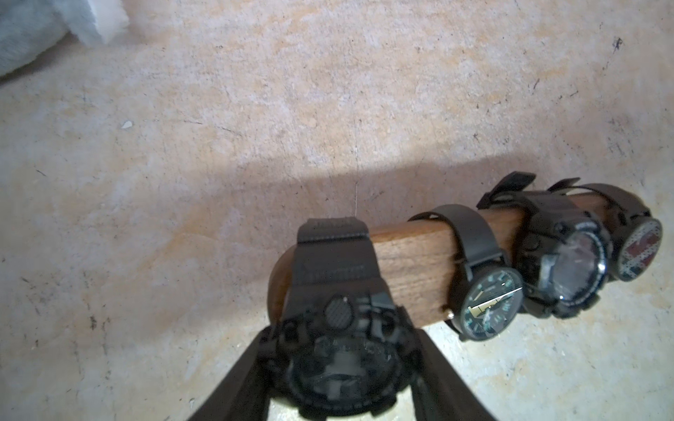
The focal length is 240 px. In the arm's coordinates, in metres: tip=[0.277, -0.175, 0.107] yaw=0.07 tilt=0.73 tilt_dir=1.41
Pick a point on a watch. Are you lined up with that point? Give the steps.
Watch: pixel (339, 327)
Where the gripper would land if lowered straight down: (340, 341)
Error right in the picture ≈ -0.007 m
Error up in the picture ≈ 0.012 m
Picture right, in the arm's axes = (cos(yaw), sin(yaw)) = (cos(0.07), sin(0.07)) = (0.998, 0.070)
Picture up, in the arm's axes = (-sin(yaw), cos(yaw)) = (-0.070, 0.998)
Move = error right × picture right + error up × picture up = -0.007 × (0.998, 0.070) + 0.012 × (-0.070, 0.998) = (-0.008, 0.011) m
Target = tip + move = (0.277, -0.175) + (-0.008, 0.011) = (0.269, -0.164) m
Length of the move = √((-0.008)² + 0.011²) = 0.014 m
Lined up (within 0.02 m)? 0.014 < 0.02, so yes
